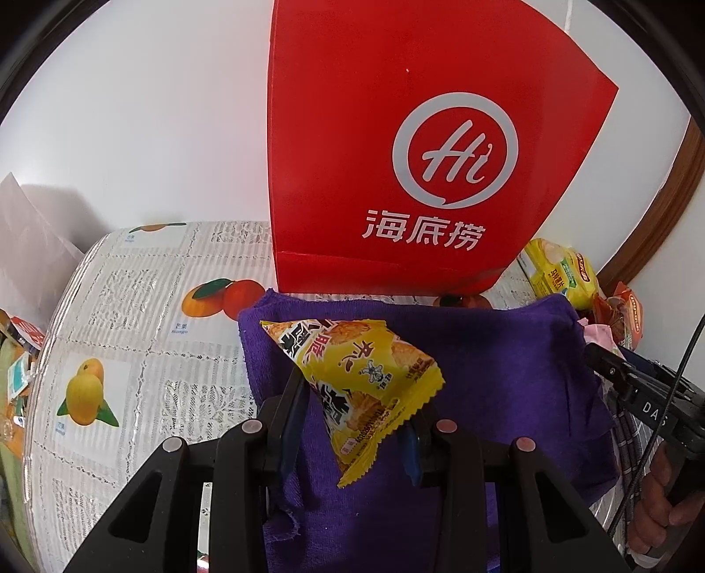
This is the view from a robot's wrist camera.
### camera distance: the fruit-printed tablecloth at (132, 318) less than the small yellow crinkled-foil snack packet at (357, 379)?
no

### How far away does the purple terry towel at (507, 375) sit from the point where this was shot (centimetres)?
about 22 centimetres

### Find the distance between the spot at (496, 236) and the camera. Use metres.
about 0.19 metres

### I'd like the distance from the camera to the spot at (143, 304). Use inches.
about 8 inches

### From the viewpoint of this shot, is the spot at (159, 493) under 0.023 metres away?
no

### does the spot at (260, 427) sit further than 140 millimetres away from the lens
no

